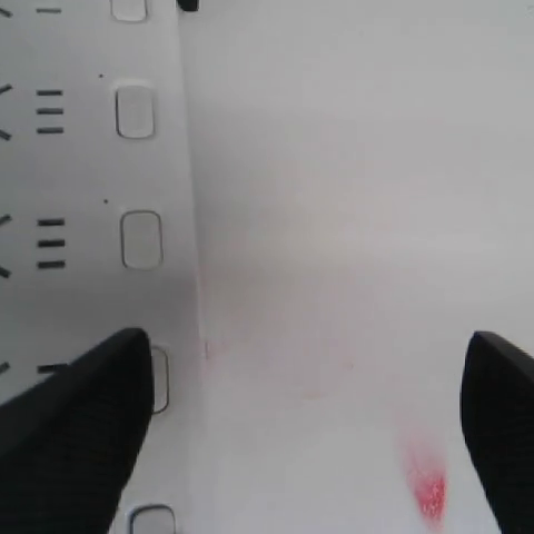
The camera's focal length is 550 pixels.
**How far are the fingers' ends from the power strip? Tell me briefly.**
Approximately 9.2 cm.

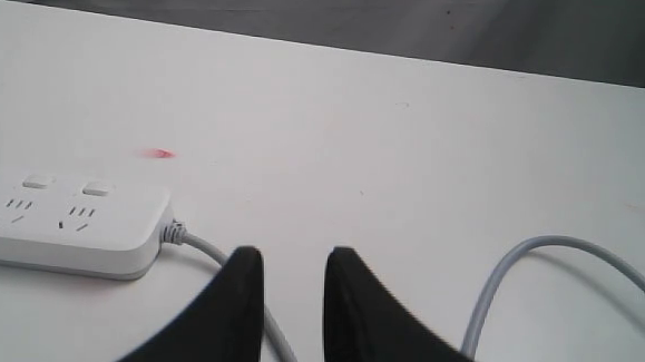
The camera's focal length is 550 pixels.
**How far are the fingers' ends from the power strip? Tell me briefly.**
Approximately 27.2 cm.

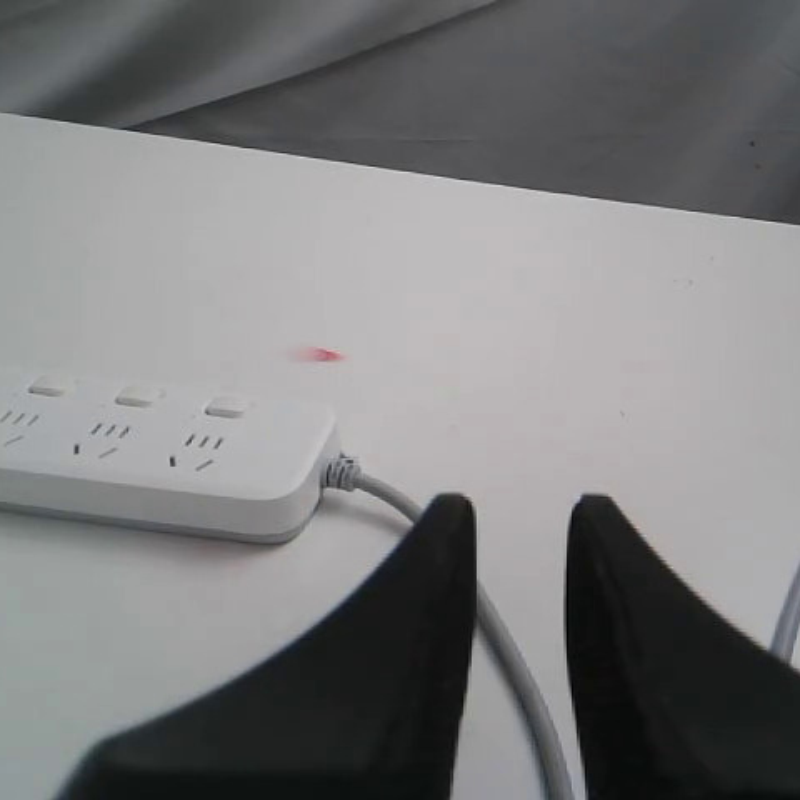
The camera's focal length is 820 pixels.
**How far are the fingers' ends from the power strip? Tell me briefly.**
Approximately 27.2 cm.

